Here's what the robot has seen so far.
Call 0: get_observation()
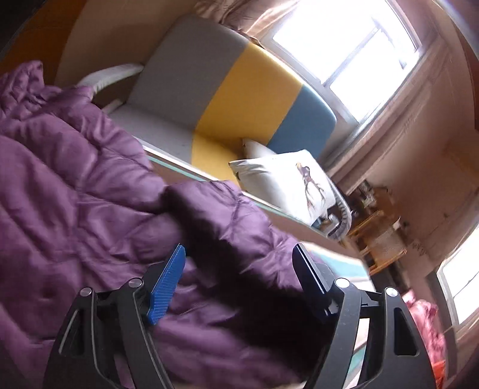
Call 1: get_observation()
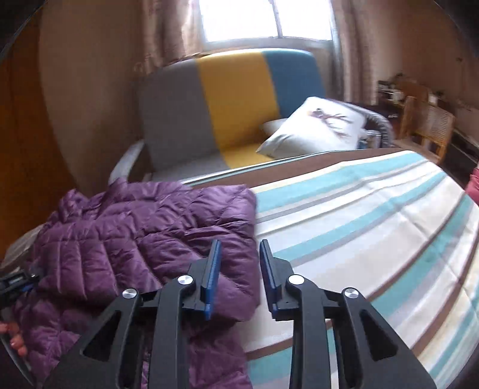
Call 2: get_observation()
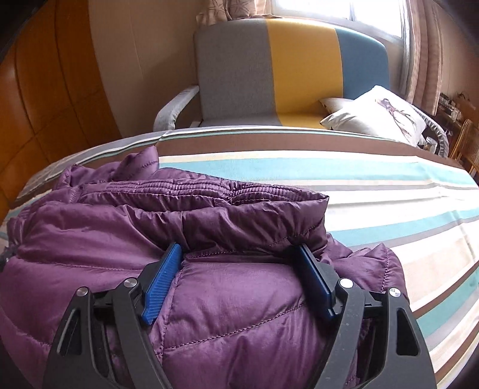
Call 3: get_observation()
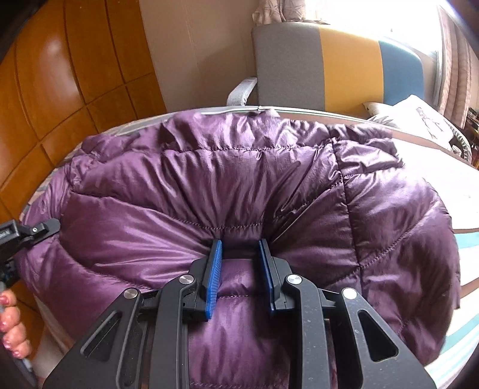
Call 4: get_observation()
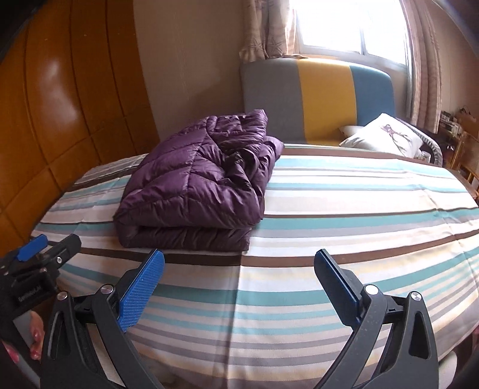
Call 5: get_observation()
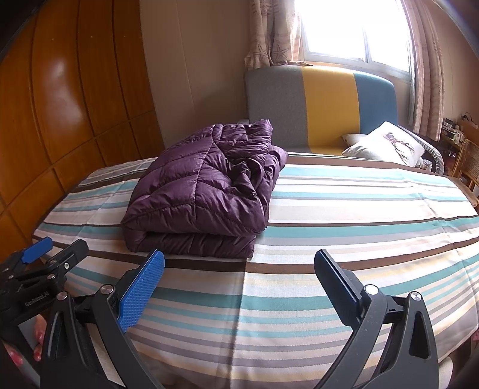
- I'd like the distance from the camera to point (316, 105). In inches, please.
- 37.5 in.
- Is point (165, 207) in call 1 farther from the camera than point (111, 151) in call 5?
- No.
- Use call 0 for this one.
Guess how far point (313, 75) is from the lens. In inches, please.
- 38.6 in.
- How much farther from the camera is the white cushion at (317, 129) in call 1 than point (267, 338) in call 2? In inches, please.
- 20.5 in.
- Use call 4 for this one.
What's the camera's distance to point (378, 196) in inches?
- 11.2 in.
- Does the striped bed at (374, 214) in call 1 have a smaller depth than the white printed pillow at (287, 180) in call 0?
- Yes.
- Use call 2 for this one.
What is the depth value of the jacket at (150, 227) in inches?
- 4.5 in.
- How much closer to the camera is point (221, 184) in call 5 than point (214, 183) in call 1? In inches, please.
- 3.3 in.
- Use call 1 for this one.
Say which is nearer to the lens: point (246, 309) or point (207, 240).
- Point (246, 309).
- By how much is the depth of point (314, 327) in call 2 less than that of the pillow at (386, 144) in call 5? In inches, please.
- 22.1 in.
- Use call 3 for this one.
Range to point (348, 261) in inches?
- 4.0 in.
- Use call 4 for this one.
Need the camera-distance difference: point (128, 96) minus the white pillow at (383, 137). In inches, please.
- 19.4 in.
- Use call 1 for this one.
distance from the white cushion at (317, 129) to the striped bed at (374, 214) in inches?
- 18.6 in.
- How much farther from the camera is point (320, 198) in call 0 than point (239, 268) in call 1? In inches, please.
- 21.5 in.
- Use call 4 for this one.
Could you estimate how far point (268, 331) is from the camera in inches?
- 5.9 in.
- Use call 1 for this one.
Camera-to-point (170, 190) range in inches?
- 10.6 in.
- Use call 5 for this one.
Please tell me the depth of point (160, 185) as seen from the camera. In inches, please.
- 10.5 in.
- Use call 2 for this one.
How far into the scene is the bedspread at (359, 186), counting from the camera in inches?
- 7.3 in.
